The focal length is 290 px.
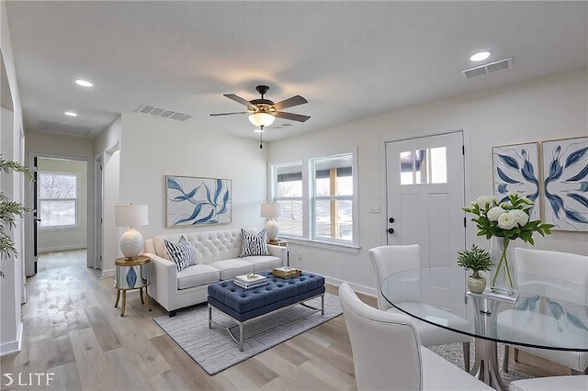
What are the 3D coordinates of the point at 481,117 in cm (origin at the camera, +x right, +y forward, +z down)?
(215, 329, -90)

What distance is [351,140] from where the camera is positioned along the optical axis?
4.53 meters

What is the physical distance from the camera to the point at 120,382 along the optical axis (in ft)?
7.09

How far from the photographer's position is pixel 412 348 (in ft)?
3.73

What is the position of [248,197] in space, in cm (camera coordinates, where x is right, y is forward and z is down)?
(-89, 559, 4)

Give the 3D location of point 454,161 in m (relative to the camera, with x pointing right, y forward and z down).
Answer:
(1.96, 3.50, -0.41)

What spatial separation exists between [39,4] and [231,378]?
115 inches

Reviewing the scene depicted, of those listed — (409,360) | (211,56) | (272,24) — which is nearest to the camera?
(409,360)

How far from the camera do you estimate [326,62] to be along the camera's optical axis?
2.61 meters

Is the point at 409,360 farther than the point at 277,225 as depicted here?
No

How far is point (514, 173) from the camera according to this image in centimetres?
304

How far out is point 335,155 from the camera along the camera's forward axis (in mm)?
4770

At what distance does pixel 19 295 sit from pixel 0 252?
224 centimetres

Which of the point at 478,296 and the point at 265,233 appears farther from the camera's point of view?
the point at 265,233

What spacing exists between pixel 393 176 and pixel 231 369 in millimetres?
3067

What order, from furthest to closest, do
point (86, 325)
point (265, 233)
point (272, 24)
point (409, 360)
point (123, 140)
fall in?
point (265, 233) → point (123, 140) → point (86, 325) → point (272, 24) → point (409, 360)

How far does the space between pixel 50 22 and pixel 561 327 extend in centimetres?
371

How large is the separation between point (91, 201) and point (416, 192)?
6095mm

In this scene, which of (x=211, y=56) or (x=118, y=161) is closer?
(x=211, y=56)

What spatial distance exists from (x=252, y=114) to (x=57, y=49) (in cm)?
170

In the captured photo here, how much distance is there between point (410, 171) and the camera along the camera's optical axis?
3898 mm

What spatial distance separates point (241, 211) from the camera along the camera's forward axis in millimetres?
5453

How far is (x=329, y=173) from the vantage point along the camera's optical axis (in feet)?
16.5
